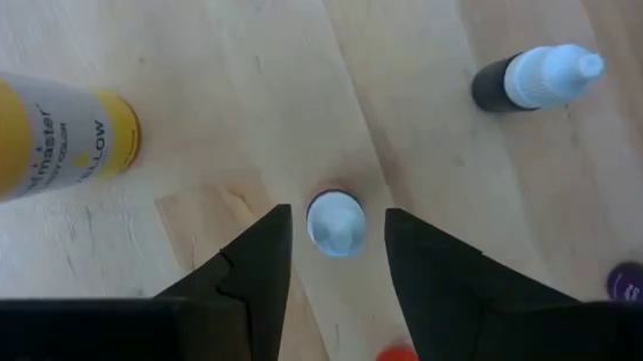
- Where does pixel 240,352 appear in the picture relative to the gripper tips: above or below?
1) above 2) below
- 2
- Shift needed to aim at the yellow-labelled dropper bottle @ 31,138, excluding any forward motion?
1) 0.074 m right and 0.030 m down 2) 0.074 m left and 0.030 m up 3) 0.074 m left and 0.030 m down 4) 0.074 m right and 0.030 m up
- 2
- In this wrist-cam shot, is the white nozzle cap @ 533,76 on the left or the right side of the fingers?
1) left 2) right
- 2
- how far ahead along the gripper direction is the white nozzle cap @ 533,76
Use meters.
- 0.010 m.
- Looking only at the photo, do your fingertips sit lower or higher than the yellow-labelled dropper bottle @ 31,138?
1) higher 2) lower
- 2
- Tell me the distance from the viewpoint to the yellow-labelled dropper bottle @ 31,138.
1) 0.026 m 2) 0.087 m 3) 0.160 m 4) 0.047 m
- 2
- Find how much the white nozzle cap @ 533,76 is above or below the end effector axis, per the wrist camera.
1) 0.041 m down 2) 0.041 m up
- 2
